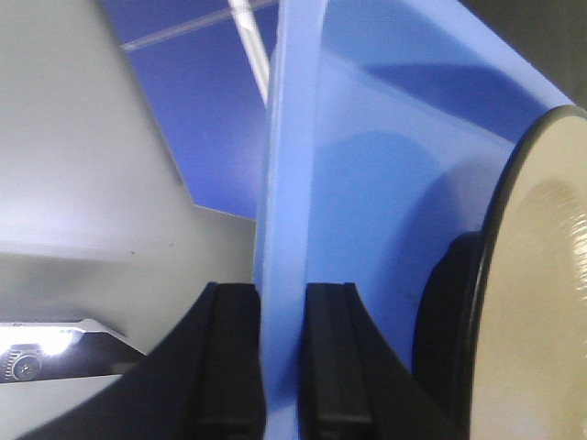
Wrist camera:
Input: What is the distance between pixel (314, 393) and pixel (396, 163), measured point to point? Give it in millimeters.
Output: The distance of pixel (314, 393) from pixel (396, 163) is about 139 mm.
Input: Estimate the distance from the camera to pixel (106, 95). Give it in millimeters.
Output: Relative to the camera, pixel (106, 95) sits at a depth of 1044 mm.
Input: which is deeper pixel (396, 163) or pixel (314, 393)
Output: Between pixel (396, 163) and pixel (314, 393), the greater distance from the camera belongs to pixel (396, 163).
Input: depth from camera for pixel (407, 333)
Give it in millimeters.
Output: The camera sees pixel (407, 333) at a depth of 207 mm.
